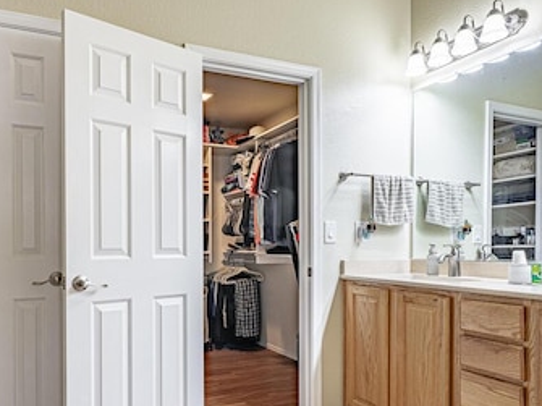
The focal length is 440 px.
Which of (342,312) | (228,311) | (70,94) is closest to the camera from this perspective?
(70,94)

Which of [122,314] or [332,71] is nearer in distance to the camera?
[122,314]

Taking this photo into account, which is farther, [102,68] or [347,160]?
[347,160]

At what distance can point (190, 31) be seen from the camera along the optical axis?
7.55 ft

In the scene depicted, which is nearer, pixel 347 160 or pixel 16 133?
pixel 16 133

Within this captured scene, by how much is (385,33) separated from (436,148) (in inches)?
30.1

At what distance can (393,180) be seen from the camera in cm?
281

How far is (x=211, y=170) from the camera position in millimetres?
4963

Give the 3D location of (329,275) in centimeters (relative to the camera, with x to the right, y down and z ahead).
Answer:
(31, 43, 259)

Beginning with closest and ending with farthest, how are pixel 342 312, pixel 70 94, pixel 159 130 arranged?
1. pixel 70 94
2. pixel 159 130
3. pixel 342 312

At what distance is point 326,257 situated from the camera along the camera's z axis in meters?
2.59

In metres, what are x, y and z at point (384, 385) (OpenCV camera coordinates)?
(0.57, 0.96, 2.33)

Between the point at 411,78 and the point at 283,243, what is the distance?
5.23ft

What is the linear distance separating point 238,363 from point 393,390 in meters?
1.91

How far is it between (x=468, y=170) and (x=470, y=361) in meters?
1.22

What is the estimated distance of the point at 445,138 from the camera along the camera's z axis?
291 centimetres

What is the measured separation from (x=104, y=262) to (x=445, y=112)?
7.21ft

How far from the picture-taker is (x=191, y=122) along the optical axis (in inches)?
85.1

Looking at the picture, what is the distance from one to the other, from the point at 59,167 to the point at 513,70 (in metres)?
2.33

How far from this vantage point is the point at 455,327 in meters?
2.03

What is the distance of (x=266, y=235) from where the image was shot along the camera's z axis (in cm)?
389

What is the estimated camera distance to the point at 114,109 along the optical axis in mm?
1847

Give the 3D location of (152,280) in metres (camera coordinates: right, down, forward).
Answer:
(-0.54, 0.35, 1.92)
